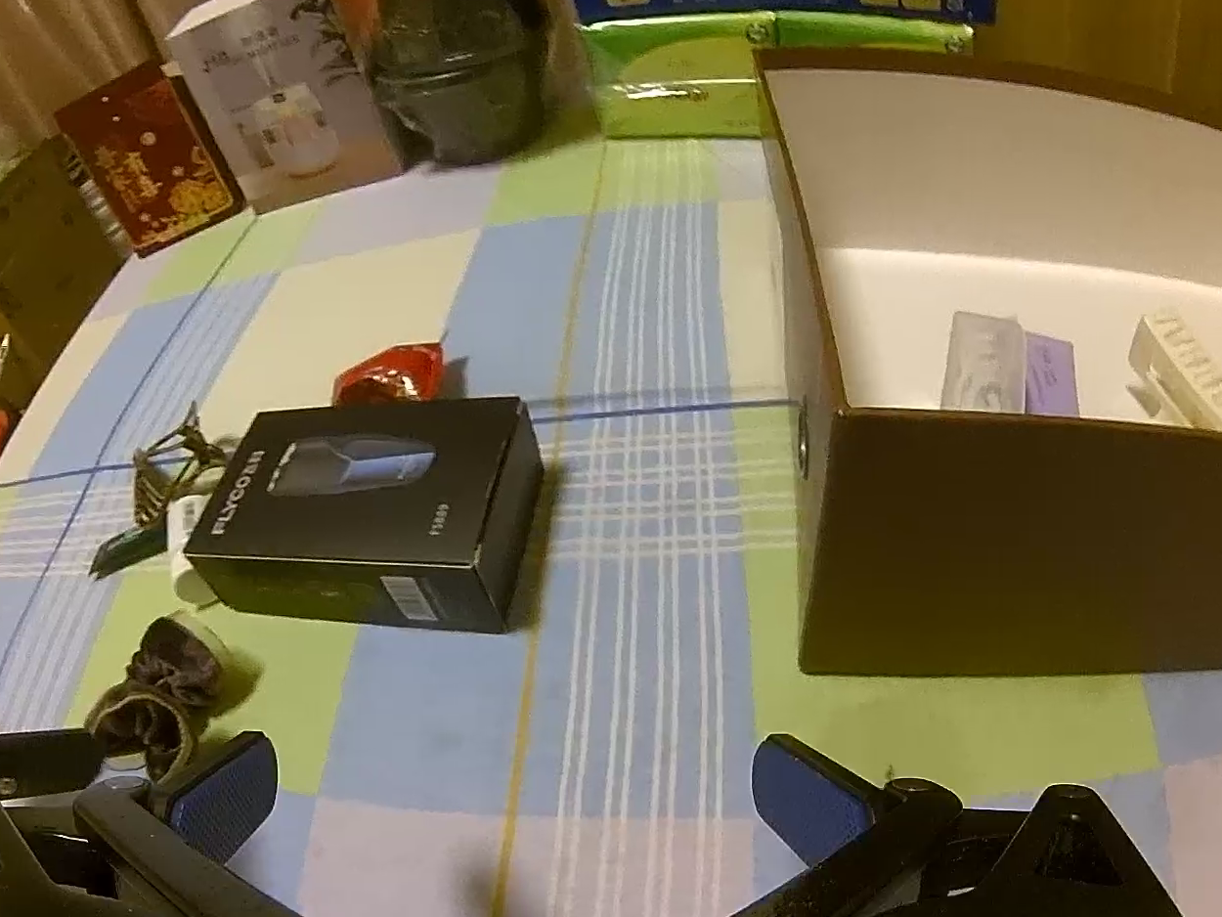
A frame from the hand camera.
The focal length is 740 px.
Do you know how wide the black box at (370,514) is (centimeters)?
That'd be about 8.8 centimeters.
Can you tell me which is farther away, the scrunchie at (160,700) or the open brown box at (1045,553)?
The scrunchie lies farther out.
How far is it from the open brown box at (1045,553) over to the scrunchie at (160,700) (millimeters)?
About 267 millimeters apart.
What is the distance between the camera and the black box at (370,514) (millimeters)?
Roughly 252 millimeters.
